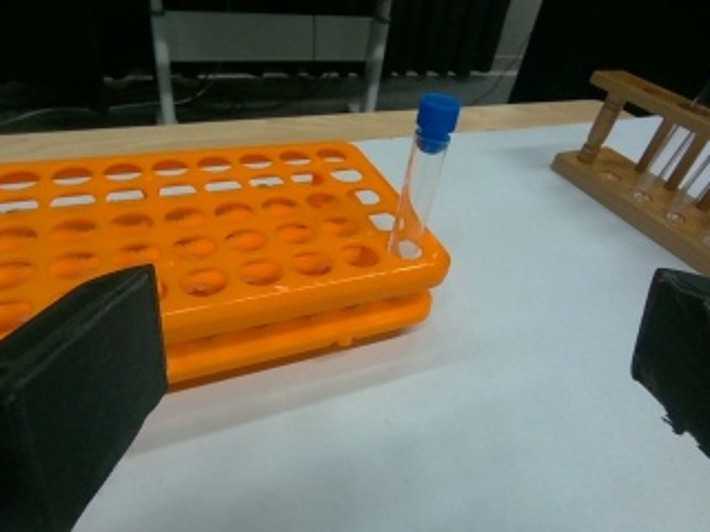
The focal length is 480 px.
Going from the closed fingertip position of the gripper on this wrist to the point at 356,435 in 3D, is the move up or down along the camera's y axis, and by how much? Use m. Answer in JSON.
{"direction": "down", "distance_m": 0.063}

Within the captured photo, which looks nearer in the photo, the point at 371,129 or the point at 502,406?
the point at 502,406

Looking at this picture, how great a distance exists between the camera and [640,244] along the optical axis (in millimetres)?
348

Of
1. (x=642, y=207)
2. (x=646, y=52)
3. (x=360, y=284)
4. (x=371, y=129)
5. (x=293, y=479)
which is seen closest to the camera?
(x=293, y=479)

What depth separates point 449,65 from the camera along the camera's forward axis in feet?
8.02

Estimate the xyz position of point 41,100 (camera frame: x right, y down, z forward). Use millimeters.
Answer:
(-1094, -576, 1662)

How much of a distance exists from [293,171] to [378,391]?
0.12 m

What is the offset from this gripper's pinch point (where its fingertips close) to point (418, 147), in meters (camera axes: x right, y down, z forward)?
(0.016, -0.055, 0.080)

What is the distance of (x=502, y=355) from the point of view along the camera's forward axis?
0.25m

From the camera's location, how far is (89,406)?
0.07 metres

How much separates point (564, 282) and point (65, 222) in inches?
10.76

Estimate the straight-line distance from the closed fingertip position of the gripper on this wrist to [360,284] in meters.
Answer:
0.09

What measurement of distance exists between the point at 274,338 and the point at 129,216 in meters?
0.09

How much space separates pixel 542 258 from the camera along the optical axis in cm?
31.8

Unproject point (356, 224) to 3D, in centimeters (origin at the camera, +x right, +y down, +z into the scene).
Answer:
(0.0, -2.0, 23.4)

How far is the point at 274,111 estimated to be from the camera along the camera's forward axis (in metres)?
1.88

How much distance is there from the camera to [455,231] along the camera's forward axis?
0.33 meters

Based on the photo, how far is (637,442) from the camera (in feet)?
0.71

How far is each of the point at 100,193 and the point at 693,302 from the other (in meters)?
0.23

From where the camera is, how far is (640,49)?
1182mm

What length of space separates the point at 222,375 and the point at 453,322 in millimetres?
122

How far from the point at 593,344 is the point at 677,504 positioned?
0.09 m

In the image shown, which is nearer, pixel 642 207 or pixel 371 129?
pixel 642 207

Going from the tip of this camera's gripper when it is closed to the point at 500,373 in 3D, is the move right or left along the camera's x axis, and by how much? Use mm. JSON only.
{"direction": "right", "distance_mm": 62}

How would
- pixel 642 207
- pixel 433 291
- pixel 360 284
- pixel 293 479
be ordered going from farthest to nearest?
pixel 642 207 > pixel 433 291 > pixel 360 284 > pixel 293 479

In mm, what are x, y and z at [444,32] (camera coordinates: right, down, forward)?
(430, -1122, 2303)

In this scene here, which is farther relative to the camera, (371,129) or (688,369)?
(371,129)
